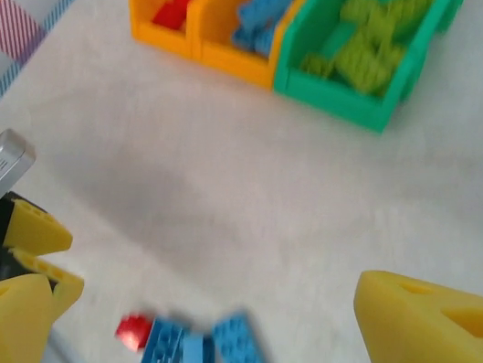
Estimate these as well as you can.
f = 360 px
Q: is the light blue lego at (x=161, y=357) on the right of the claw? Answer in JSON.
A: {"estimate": false}
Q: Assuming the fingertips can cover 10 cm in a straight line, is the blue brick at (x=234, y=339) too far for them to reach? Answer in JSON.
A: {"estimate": true}
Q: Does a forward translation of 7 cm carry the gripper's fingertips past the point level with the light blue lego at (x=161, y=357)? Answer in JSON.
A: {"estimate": false}
